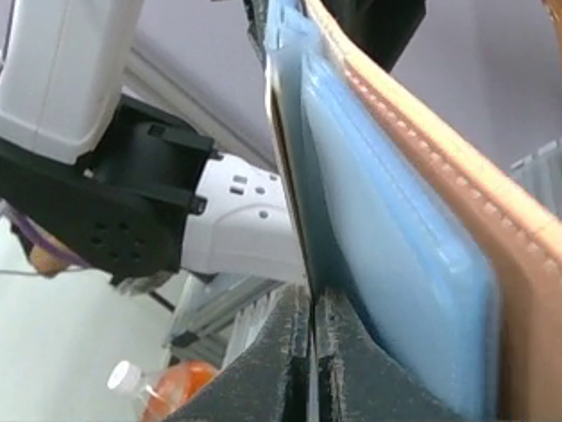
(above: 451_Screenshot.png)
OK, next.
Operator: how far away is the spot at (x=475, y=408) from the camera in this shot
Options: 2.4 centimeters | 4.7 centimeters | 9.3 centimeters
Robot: 9.3 centimeters
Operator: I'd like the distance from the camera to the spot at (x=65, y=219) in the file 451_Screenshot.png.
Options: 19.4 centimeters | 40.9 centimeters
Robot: 40.9 centimeters
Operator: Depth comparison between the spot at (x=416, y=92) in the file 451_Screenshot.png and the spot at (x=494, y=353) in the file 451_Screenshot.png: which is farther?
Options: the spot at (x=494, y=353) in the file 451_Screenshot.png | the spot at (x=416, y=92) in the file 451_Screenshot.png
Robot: the spot at (x=416, y=92) in the file 451_Screenshot.png
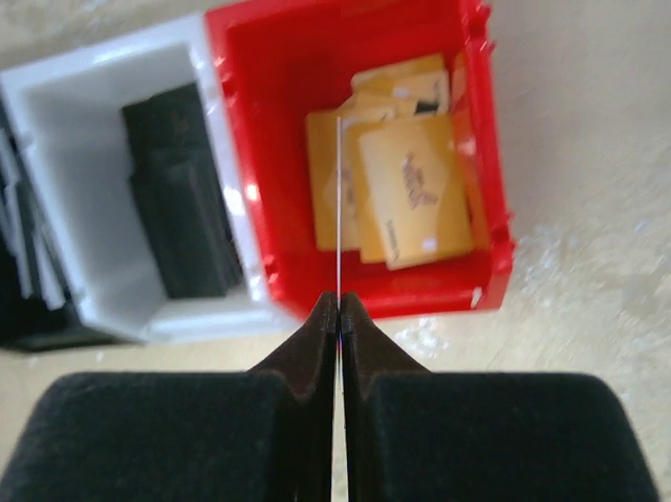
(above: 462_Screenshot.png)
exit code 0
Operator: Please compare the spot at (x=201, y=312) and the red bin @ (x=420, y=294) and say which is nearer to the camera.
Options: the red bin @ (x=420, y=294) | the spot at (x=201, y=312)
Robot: the red bin @ (x=420, y=294)
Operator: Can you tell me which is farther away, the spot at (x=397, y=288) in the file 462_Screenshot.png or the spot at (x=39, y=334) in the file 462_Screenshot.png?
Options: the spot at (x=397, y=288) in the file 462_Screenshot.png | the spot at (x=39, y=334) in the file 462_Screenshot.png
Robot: the spot at (x=39, y=334) in the file 462_Screenshot.png
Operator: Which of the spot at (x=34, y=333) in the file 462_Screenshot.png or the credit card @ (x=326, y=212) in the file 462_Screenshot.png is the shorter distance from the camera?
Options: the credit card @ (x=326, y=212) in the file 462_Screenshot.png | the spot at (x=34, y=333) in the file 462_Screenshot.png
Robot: the credit card @ (x=326, y=212) in the file 462_Screenshot.png
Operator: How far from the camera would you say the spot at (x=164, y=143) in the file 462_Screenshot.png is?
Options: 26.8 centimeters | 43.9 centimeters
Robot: 26.8 centimeters
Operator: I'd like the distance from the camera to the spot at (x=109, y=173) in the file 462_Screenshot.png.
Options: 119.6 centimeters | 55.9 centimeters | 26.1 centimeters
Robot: 26.1 centimeters
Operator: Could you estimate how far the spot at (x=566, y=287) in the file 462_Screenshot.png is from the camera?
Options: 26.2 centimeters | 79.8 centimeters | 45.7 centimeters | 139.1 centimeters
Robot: 26.2 centimeters
